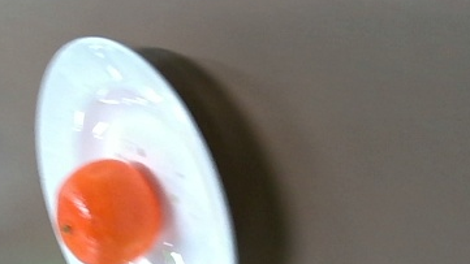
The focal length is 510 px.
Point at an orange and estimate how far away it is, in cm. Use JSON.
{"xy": [108, 216], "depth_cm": 30.6}
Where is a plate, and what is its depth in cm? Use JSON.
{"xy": [106, 103], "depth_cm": 33.4}
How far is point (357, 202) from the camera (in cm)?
21.9
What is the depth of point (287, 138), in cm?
24.0
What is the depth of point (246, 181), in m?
0.27
